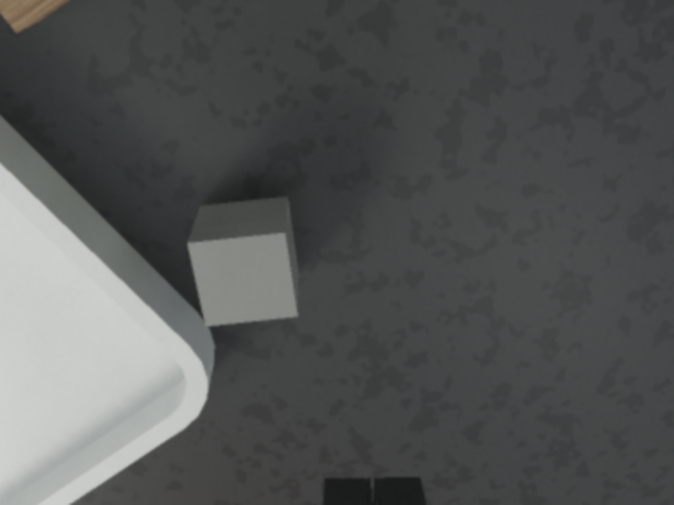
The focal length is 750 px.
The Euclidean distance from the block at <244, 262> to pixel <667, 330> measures 17 centimetres.
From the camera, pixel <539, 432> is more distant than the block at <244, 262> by 7 centimetres.
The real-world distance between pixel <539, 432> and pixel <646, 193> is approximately 11 centimetres.
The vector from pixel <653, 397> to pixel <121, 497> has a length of 22 centimetres.
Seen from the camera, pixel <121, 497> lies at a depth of 32 centimetres.
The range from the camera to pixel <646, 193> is 26 centimetres.
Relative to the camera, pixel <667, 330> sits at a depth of 29 centimetres.
